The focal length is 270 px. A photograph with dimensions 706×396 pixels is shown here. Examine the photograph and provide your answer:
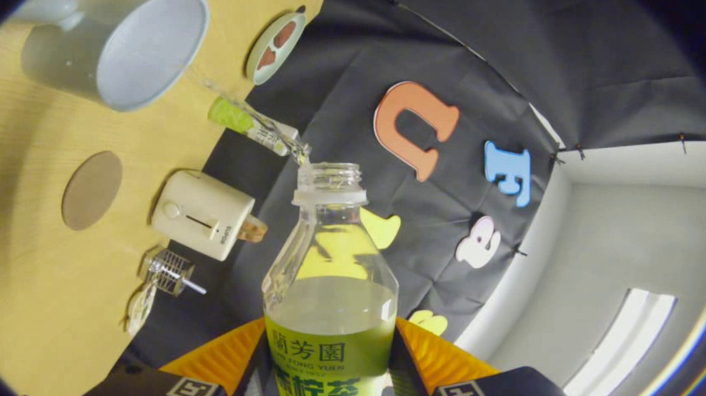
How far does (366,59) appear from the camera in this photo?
0.716 m

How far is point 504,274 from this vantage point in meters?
1.123

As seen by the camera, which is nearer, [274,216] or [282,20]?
[282,20]

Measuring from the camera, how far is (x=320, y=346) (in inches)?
3.75

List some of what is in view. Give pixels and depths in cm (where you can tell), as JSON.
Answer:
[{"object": "pale blue cup", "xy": [125, 47]}, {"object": "green label", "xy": [332, 362], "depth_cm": 9.6}, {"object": "wooden table", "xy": [7, 239]}]

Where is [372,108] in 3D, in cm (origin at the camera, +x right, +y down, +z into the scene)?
(6.1, -30.4, 76.1)

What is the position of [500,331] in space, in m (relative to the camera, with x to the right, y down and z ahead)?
(0.880, 0.870, 1.210)

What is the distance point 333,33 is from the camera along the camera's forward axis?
66.3 cm

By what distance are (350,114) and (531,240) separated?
1131mm

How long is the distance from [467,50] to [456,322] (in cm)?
131.3

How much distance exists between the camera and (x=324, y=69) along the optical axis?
0.685m

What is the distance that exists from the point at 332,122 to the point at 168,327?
0.941 metres

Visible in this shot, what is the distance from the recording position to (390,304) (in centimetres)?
11.1

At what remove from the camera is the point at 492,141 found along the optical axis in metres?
0.953

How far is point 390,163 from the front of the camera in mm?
824

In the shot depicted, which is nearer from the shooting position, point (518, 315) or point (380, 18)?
point (380, 18)

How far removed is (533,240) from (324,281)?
1.430m

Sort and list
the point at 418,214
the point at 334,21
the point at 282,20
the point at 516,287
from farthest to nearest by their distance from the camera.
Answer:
the point at 516,287
the point at 418,214
the point at 334,21
the point at 282,20
